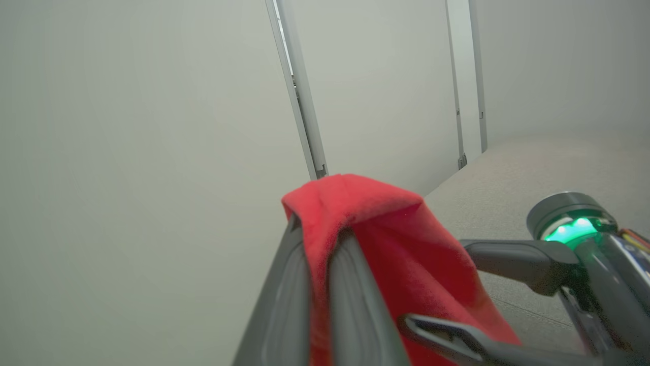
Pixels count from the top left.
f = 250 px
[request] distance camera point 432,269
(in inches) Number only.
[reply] 4.1
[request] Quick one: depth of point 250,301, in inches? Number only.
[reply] 26.0
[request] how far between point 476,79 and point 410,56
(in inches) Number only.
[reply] 18.0
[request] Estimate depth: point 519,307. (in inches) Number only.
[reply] 14.2
